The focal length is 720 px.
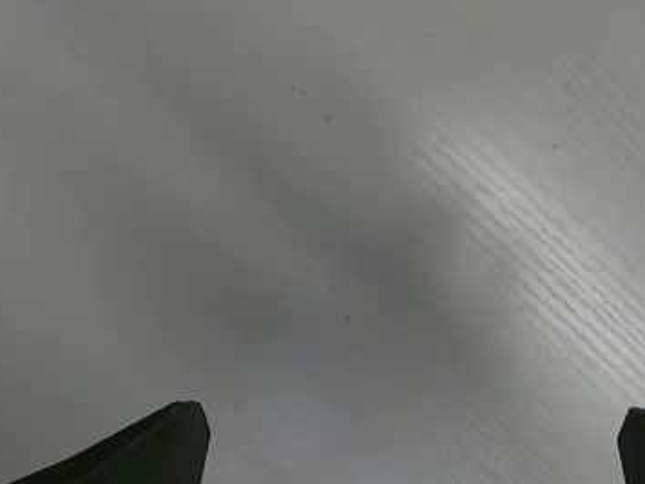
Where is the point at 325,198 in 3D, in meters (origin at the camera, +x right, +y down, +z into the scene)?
(0.002, -0.017, 0.290)

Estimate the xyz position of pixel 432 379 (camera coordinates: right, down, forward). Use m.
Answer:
(0.045, 0.056, 0.285)

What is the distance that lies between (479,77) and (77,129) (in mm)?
161

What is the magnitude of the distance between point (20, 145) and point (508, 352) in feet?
0.700

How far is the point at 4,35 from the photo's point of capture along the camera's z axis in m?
0.309

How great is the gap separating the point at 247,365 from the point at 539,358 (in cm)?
12.0

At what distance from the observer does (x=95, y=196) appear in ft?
1.003

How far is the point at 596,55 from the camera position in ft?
0.888

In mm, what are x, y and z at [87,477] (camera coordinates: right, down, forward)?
(-33, 34, 104)

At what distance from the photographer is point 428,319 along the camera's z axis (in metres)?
0.285

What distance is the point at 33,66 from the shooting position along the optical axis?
1.009 ft

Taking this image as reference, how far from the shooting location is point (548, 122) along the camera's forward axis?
27.4 centimetres

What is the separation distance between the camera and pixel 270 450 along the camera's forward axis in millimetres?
298

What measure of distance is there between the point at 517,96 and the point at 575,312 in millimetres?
88

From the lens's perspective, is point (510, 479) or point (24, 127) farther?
point (24, 127)

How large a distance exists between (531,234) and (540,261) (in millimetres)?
11

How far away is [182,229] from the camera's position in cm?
30.0

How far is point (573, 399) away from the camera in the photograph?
0.905ft

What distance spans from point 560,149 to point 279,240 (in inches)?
4.60

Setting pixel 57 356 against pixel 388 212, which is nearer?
pixel 388 212
